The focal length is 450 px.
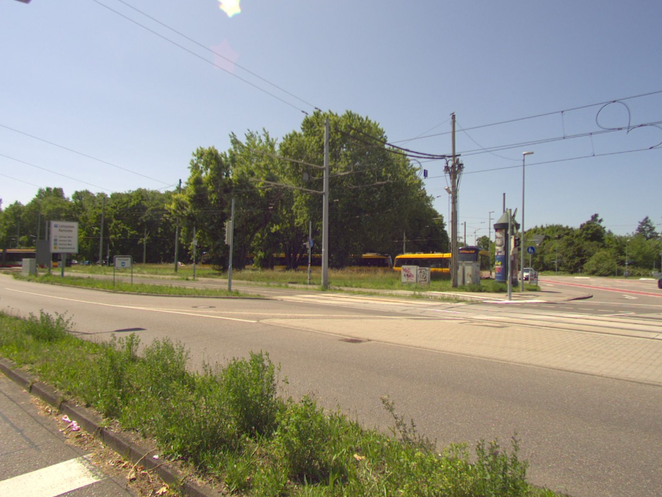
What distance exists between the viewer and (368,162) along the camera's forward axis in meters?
50.9

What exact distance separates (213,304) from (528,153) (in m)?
22.1

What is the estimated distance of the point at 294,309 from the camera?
1624cm

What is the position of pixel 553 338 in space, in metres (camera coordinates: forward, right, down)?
(10.44, 5.09, 2.00)

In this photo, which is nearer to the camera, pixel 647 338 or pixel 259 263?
pixel 647 338

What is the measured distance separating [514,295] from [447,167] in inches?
339

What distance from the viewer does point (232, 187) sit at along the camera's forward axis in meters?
45.2

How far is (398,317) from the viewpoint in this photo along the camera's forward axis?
1446 cm

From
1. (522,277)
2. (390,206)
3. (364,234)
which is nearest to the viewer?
(522,277)

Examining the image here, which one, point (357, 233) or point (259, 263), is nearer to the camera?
point (357, 233)

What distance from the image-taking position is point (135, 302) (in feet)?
59.2

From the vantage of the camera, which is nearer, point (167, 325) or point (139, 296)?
point (167, 325)

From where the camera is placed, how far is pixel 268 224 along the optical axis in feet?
157

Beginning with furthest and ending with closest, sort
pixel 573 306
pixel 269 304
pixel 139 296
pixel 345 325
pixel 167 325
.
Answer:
pixel 139 296, pixel 573 306, pixel 269 304, pixel 345 325, pixel 167 325

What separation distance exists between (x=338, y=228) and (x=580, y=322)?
3725cm

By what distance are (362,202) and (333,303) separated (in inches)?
1095

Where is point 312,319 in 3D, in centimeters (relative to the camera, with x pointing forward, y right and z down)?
(1286, -54, 199)

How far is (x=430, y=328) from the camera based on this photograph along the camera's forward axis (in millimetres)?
11613

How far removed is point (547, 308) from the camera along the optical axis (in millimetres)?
18956

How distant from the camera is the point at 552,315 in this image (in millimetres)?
16086

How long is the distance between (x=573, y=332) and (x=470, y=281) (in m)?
17.4

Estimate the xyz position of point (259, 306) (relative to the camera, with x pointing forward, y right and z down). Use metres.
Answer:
(16.87, -2.72, 2.16)

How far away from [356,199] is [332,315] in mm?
34162
